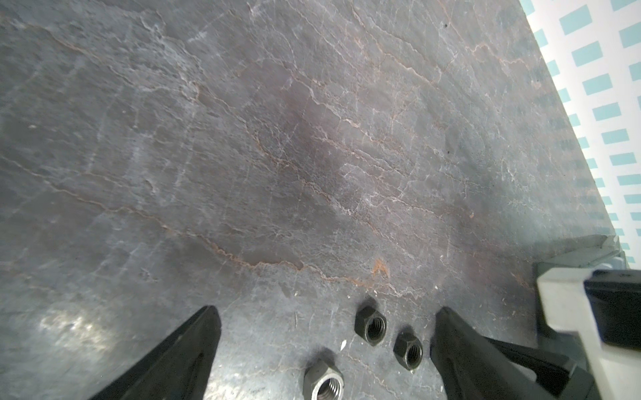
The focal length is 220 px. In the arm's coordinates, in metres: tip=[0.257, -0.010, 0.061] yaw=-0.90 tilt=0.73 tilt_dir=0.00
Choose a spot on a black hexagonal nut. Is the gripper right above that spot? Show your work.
Black hexagonal nut: at (370, 324)
Where the gripper would land: (280, 285)
Offset right in the picture ~ 0.070 m
Offset up in the picture ~ -0.035 m
Picture right, in the arm's axes = (cos(yaw), sin(yaw)) = (cos(-0.90), sin(-0.90)) = (0.622, -0.783)
Picture up, in the arm's axes = (-sin(yaw), cos(yaw)) = (0.783, 0.622)
Move = offset right * picture right + offset up * picture up = 0.070 * (0.622, -0.783) + (-0.035) * (0.783, 0.622) = (0.016, -0.077) m
Target = tip + move = (0.257, -0.010) + (0.016, -0.077) = (0.273, -0.087) m
Length of the move = sqrt(0.016**2 + (-0.077)**2) = 0.079 m
Lined up (within 0.02 m)? 0.079 >= 0.02, so no
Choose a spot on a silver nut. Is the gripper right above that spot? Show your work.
Silver nut: at (324, 378)
Where the gripper would land: (280, 285)
Offset right in the picture ~ 0.025 m
Offset up in the picture ~ -0.053 m
Picture right, in the arm's axes = (cos(yaw), sin(yaw)) = (cos(-0.90), sin(-0.90)) = (0.622, -0.783)
Picture up, in the arm's axes = (-sin(yaw), cos(yaw)) = (0.783, 0.622)
Move = offset right * picture right + offset up * picture up = 0.025 * (0.622, -0.783) + (-0.053) * (0.783, 0.622) = (-0.026, -0.053) m
Target = tip + move = (0.257, -0.010) + (-0.026, -0.053) = (0.231, -0.063) m
Length of the move = sqrt((-0.026)**2 + (-0.053)**2) = 0.059 m
Lined up (within 0.02 m)? 0.059 >= 0.02, so no
